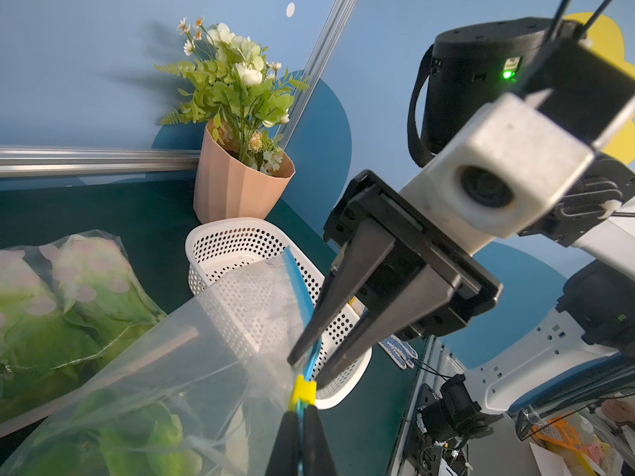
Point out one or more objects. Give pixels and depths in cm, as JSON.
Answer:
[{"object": "orange packet", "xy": [556, 433], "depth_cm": 71.5}, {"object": "table", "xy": [39, 213], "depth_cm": 39.6}]

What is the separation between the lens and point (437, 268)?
14.6cm

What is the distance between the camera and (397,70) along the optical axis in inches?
27.54

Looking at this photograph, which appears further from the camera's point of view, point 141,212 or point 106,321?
point 141,212

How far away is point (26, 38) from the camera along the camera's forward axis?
327mm

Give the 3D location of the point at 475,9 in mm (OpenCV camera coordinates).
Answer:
(320, -435, 623)

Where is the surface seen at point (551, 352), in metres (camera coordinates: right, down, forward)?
(0.315, 0.146, 0.383)

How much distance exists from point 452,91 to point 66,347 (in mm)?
371

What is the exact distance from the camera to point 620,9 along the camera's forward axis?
54.7cm

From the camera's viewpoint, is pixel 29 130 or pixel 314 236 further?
pixel 314 236

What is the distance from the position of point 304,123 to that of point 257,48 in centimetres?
37.0

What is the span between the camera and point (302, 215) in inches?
34.92

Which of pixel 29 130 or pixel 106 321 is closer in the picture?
pixel 106 321

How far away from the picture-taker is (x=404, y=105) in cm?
70.9

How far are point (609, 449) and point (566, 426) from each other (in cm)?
13.2

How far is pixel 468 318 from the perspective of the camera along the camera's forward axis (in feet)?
0.506

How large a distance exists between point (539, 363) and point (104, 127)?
2.465ft

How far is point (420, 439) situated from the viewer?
50.2 centimetres
